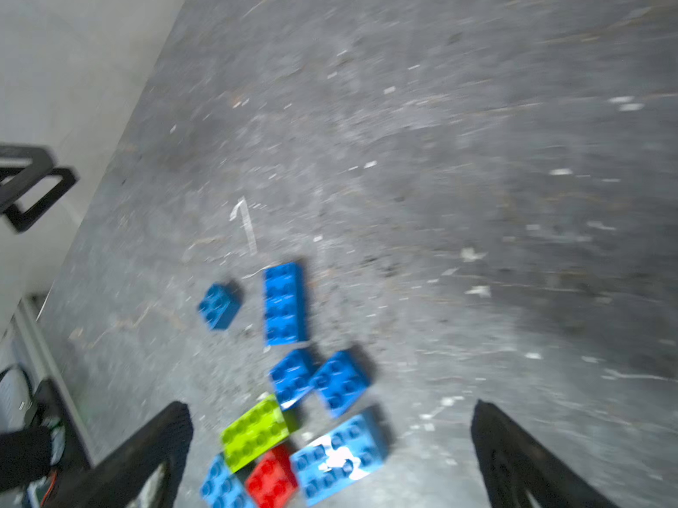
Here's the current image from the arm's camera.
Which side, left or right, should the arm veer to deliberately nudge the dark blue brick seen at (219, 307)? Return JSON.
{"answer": "left"}
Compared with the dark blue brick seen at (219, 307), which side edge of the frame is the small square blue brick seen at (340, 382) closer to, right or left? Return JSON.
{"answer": "right"}
